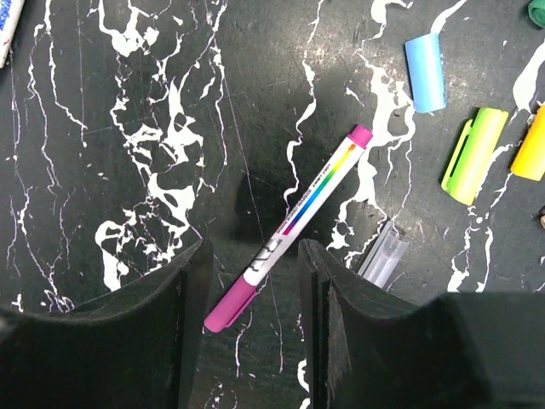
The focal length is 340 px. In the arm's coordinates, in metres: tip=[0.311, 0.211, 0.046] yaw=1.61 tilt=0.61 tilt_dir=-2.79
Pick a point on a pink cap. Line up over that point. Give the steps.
Pink cap: pixel (239, 296)
Where the gripper would land: (269, 221)
Gap right in the image: about -0.015 m
Gap up in the image: about -0.042 m
Image right, in the arm's axes = (cos(yaw), sin(yaw)) = (cos(1.61), sin(1.61)) = (-0.039, 0.999)
Image up, in the arm's axes = (-sin(yaw), cos(yaw)) = (-0.999, -0.039)
Move = gap right * image right + gap up * image up = -0.015 * (-0.039, 0.999) + (-0.042) * (-0.999, -0.039) = (0.043, -0.013) m
Goal = tip + move = (0.311, 0.211) + (0.043, -0.013) = (0.354, 0.198) m
Distance to move = sqrt(0.043^2 + (-0.013)^2) = 0.045 m
Already lined up (within 0.02 m)? 0.045 >= 0.02, so no
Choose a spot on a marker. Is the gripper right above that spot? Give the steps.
Marker: pixel (349, 152)
Where the gripper would land: (269, 221)
Gap right in the image: about 0.040 m
Gap up in the image: about 0.039 m
Image right, in the arm's axes = (cos(yaw), sin(yaw)) = (cos(1.61), sin(1.61)) = (-0.039, 0.999)
Image up, in the arm's axes = (-sin(yaw), cos(yaw)) = (-0.999, -0.039)
Move = gap right * image right + gap up * image up = 0.040 * (-0.039, 0.999) + 0.039 * (-0.999, -0.039) = (-0.041, 0.038) m
Goal = tip + move = (0.311, 0.211) + (-0.041, 0.038) = (0.270, 0.249) m
Distance to move = sqrt((-0.041)^2 + 0.038^2) = 0.056 m
Lined up (within 0.02 m)? 0.056 >= 0.02, so no
